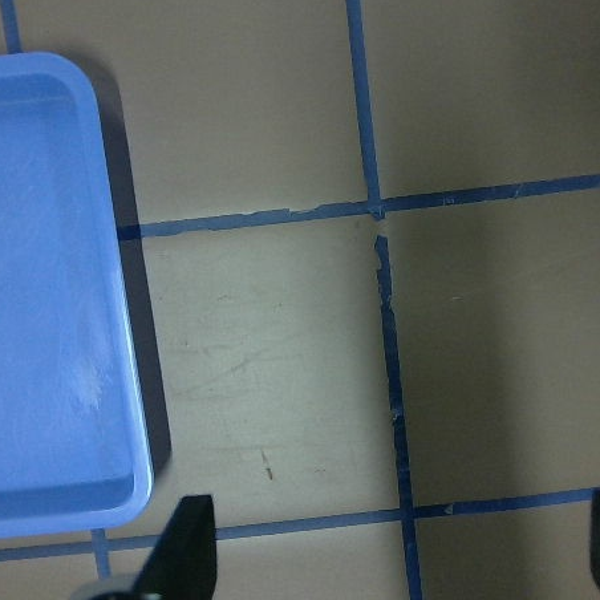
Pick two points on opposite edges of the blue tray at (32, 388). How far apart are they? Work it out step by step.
True size ≈ 33.3 cm
Edge pixels: (37, 53), (37, 532)
Apparent size = 532 − 53 = 479 px
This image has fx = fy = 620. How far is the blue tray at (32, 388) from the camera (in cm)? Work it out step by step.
Distance = focal length × true size / apparent size = 620 × 33.3 / 479 = 43.1 cm
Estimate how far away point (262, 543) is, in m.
0.48
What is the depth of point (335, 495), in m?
0.47
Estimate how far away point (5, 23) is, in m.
0.42
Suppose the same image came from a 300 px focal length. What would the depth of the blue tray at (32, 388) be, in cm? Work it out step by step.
Distance = focal length × true size / apparent size = 300 × 33.3 / 479 = 20.9 cm
